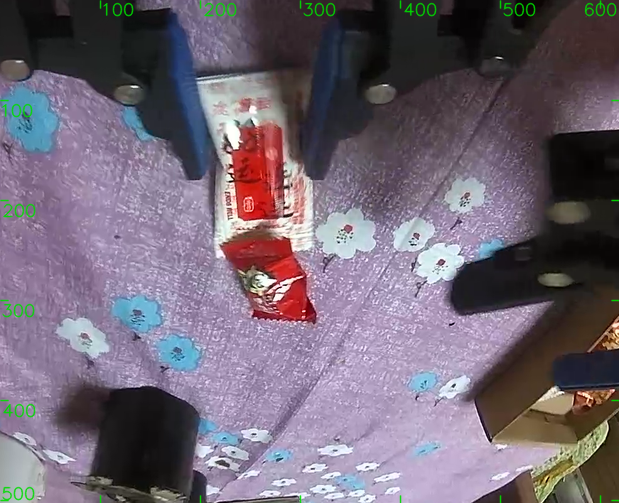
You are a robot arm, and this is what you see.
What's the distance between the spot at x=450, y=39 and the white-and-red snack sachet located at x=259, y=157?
The distance from the spot at x=450, y=39 to the white-and-red snack sachet located at x=259, y=157 is 7.3 centimetres.
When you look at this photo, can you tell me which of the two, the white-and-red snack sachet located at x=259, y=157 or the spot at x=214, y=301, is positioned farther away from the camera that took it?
Between the white-and-red snack sachet located at x=259, y=157 and the spot at x=214, y=301, the greater distance from the camera belongs to the spot at x=214, y=301.
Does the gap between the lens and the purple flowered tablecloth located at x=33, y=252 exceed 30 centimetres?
no
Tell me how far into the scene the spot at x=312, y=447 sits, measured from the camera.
From where the picture was taken, the spot at x=312, y=447 is about 24.9 centimetres away.
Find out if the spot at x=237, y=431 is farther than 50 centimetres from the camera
no
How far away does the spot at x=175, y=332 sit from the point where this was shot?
In camera coordinates, the spot at x=175, y=332 has a depth of 16.9 centimetres.
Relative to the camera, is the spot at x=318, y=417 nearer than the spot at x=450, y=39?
no
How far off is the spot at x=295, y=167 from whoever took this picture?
The spot at x=295, y=167 sits 12.9 centimetres from the camera.
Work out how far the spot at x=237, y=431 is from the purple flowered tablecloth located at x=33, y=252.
Taking depth into account, the spot at x=237, y=431 and the purple flowered tablecloth located at x=33, y=252 are 16.1 centimetres apart.
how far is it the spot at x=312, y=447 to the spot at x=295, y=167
Taking depth into account, the spot at x=312, y=447 and the spot at x=295, y=167 are 20.5 centimetres apart.
